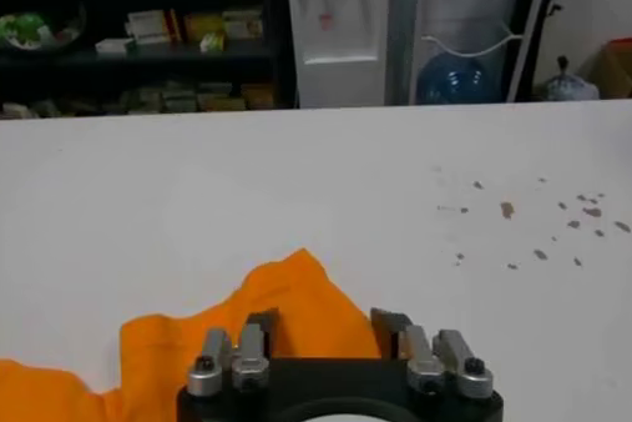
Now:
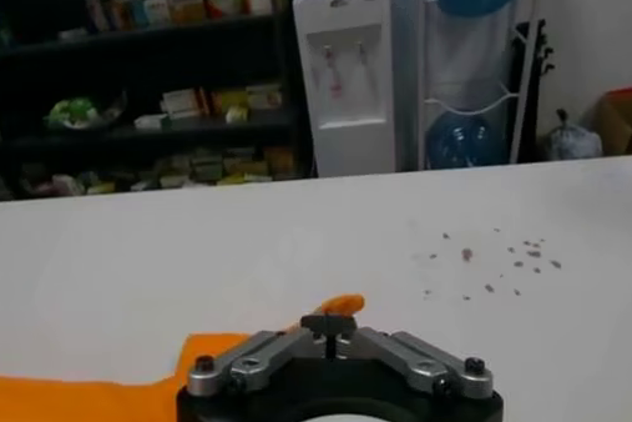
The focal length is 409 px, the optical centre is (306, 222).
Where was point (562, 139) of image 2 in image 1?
[560, 89]
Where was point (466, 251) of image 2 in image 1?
[506, 205]
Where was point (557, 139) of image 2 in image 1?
[554, 89]
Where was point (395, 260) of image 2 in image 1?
[415, 213]
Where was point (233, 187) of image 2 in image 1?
[206, 115]
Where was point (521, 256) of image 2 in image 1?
[576, 214]
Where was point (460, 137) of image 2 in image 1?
[454, 82]
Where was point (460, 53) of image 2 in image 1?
out of view
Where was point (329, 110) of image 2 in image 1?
[317, 43]
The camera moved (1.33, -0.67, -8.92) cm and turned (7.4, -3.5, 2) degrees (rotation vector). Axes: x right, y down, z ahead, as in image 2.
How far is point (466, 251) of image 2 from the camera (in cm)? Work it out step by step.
Same point in image 1: (506, 205)
Lens distortion: small
Without the rotation = (506, 205) rotated by (-7.4, 3.5, -2) degrees = (539, 251)
Parallax in x = 539 - 466 = 73 px
Pixels from centre = 539 - 306 = 233 px
Depth = (focal length * move right - pixels from centre * move ahead) / parallax = (409 * 1.33 - 233 * (-8.92)) / 73 = (543.97 - (-2078.36)) / 73 = 2622.33 / 73 = 35.9 cm
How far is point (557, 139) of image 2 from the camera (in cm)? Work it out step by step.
Same point in image 1: (554, 89)
Lens distortion: small
Without the rotation = (554, 89) rotated by (-7.4, 3.5, -2) degrees = (576, 132)
Parallax in x = 576 - 557 = 19 px
Pixels from centre = 576 - 306 = 270 px
Depth = (focal length * move right - pixels from centre * move ahead) / parallax = (409 * 1.33 - 270 * (-8.92)) / 19 = (543.97 - (-2408.4)) / 19 = 2952.37 / 19 = 155.4 cm
